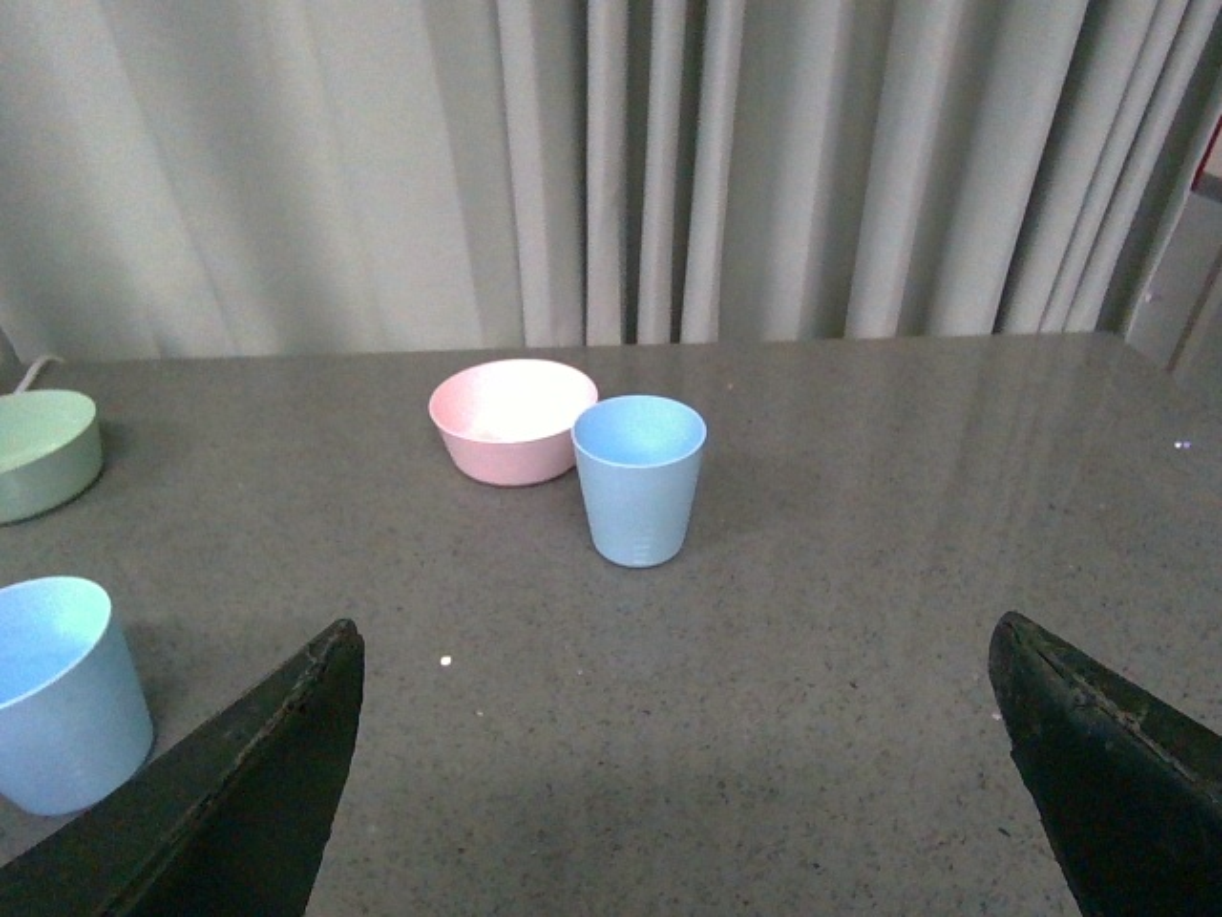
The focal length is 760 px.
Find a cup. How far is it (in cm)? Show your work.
Location: (638, 444)
Endpoints: (639, 396), (639, 566)
Span in the image = 566 − 396 = 170 px
Actual span ≈ 10.3 cm
Distance = focal length × actual span ÷ span in the image = 760 × 10.3 ÷ 170 = 46.0 cm
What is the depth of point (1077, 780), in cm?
8.3
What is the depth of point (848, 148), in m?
0.647
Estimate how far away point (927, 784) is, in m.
0.335
